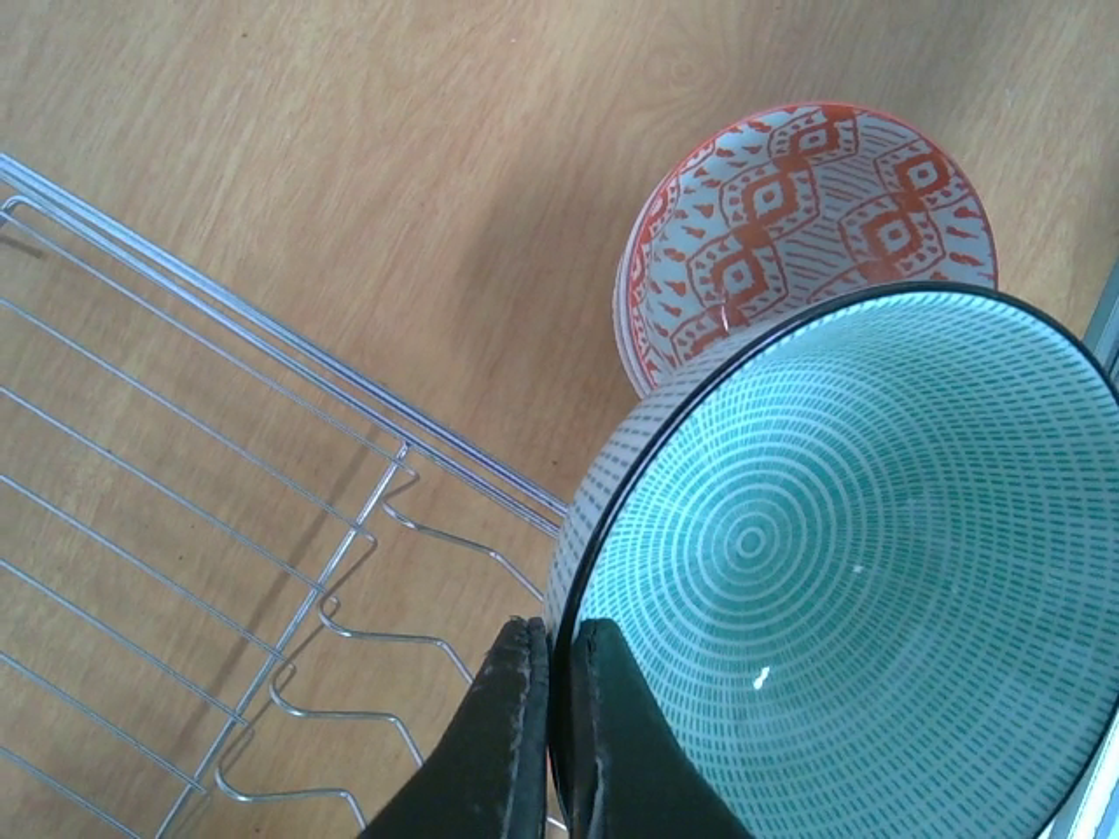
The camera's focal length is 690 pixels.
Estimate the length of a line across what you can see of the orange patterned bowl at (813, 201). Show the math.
True span ≈ 11.1 cm
Opposite edges: (616, 280), (961, 173)
Span in pixels = sqrt((961 - 616)^2 + (280 - 173)^2) = 361 px
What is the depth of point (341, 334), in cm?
30.6
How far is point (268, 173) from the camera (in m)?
0.307
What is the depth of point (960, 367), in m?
0.120
